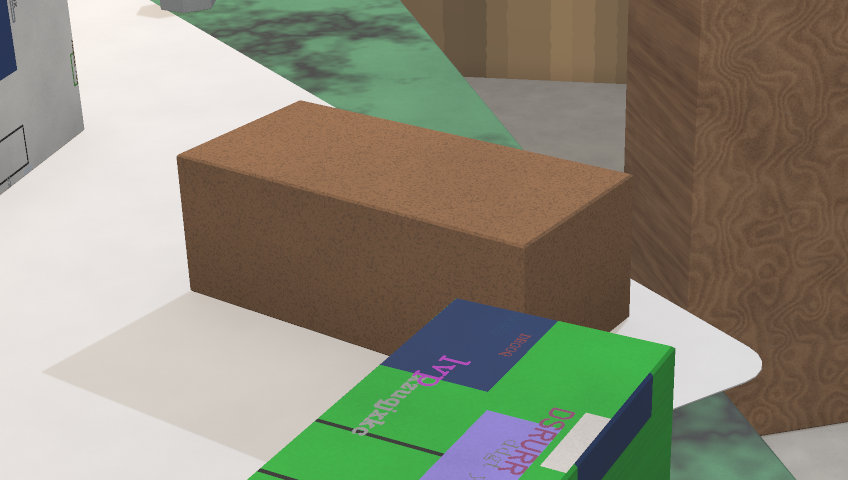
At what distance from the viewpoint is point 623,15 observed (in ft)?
10.794

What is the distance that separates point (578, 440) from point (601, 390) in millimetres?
23

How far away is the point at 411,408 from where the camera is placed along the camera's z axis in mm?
354

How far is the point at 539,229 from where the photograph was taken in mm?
491

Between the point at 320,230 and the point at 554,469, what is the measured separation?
21.9 centimetres

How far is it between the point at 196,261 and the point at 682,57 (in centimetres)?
133.1

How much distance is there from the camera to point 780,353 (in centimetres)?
197.6

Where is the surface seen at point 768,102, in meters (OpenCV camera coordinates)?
(0.415, -0.166, 1.822)

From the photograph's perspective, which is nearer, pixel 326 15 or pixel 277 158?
pixel 277 158

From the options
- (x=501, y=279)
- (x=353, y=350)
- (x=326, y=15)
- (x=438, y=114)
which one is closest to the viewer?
(x=501, y=279)

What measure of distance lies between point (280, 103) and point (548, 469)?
0.480 meters

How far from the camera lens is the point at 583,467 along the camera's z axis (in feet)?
1.096

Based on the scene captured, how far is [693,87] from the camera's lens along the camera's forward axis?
1.804 m

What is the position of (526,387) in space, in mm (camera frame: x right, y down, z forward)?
(24, 35, 361)

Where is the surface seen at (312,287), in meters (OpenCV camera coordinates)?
(-0.040, 0.017, 0.544)

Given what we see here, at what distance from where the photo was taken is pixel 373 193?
20.56 inches

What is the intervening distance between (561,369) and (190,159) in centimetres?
23.3

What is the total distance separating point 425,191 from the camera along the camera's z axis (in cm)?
52.2

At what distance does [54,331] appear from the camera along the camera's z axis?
1.836 feet

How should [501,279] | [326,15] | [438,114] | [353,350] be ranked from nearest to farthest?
1. [501,279]
2. [353,350]
3. [438,114]
4. [326,15]

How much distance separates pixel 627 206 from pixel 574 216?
38 mm

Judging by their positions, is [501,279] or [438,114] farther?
[438,114]
